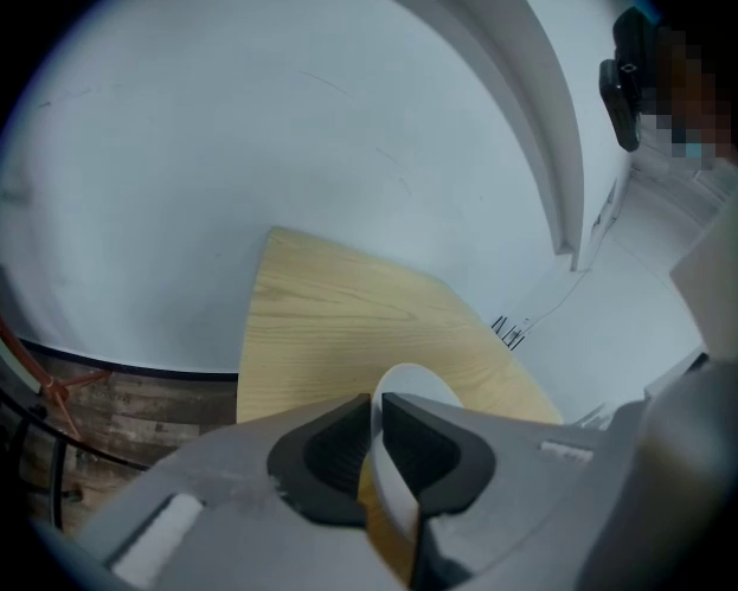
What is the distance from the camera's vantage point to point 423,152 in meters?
0.35

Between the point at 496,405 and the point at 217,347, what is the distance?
0.72 metres

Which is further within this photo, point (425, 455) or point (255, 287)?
point (255, 287)

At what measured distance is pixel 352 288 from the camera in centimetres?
28.2

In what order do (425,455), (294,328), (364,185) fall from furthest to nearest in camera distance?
(364,185) > (294,328) > (425,455)

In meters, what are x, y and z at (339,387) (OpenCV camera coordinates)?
(-0.025, 0.079, 0.141)

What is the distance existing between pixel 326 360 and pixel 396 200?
0.40m

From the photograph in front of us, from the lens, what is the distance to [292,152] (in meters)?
0.27

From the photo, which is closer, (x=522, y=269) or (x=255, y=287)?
(x=255, y=287)

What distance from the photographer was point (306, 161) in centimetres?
29.0

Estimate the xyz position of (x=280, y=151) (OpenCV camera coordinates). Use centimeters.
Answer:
(-16.2, -26.7, 25.9)

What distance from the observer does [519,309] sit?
116.5 centimetres

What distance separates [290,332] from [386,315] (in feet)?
0.48

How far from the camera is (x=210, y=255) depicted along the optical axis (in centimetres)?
31.3

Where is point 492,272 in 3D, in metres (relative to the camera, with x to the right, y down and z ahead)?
(0.570, -0.108, 0.734)

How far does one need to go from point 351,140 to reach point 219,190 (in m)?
0.27

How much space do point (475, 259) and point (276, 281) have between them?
2.285ft

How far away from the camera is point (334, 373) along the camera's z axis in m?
0.15

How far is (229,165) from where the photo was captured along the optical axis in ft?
0.77

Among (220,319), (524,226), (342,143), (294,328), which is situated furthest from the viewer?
(524,226)

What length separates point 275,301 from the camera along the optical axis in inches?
7.21

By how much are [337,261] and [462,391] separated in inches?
11.69

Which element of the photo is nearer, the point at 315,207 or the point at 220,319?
the point at 315,207
